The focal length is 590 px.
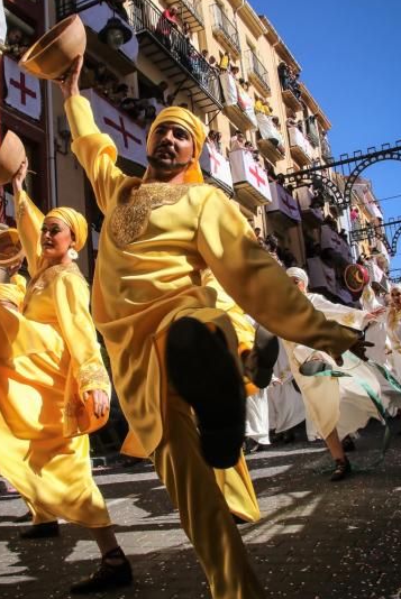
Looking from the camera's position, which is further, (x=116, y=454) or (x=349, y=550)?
(x=116, y=454)

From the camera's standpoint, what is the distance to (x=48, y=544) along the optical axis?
3.62 m

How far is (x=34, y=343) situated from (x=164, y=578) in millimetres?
1331

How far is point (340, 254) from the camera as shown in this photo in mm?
31341

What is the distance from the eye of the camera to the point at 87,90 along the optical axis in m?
13.2

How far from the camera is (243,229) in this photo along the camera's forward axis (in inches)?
84.0

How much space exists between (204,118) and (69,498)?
2038cm

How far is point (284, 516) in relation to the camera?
12.3 feet

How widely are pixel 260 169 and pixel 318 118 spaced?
19.9 metres

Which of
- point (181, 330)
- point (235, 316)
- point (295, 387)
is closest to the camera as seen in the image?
point (181, 330)

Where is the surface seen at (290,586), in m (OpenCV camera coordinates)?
(0.36, 1.15, 2.39)

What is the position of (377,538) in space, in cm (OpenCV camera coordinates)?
(89, 120, 300)

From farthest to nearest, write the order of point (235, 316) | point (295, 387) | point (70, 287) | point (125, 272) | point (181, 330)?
point (295, 387)
point (70, 287)
point (235, 316)
point (125, 272)
point (181, 330)

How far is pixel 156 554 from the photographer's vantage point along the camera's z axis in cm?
312

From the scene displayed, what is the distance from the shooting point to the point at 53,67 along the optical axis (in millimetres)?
3026

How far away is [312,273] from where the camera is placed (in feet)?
92.0

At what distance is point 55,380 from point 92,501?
2.55 feet

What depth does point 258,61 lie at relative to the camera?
94.1ft

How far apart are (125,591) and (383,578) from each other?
42.0 inches

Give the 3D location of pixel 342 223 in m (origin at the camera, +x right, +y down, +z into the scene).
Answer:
(9.24, -4.96, 38.85)

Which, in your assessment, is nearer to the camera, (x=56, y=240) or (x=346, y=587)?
(x=346, y=587)

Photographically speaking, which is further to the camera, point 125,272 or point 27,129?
point 27,129

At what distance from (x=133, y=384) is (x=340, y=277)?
30.9m
